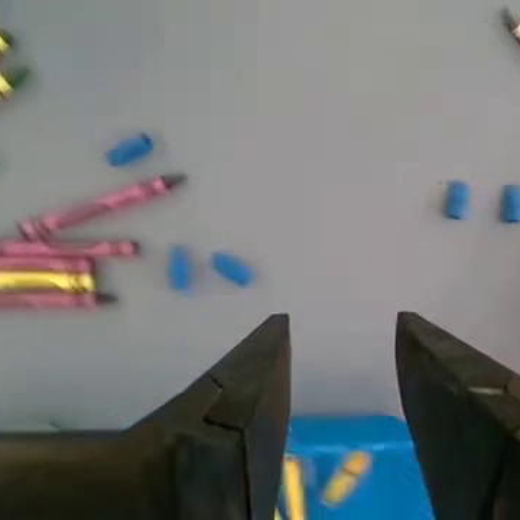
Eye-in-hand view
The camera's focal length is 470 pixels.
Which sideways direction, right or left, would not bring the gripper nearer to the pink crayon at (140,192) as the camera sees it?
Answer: right
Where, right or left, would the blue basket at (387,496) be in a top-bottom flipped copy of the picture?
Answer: right
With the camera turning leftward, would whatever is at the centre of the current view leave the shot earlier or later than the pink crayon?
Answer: earlier
